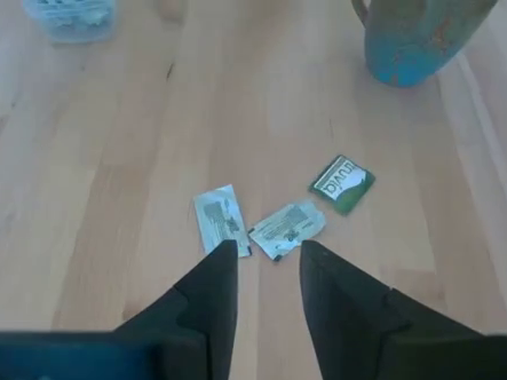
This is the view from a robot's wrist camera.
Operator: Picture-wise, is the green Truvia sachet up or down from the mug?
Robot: down
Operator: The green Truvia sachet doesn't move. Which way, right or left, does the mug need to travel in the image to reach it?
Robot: left
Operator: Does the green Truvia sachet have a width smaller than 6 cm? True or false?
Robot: true
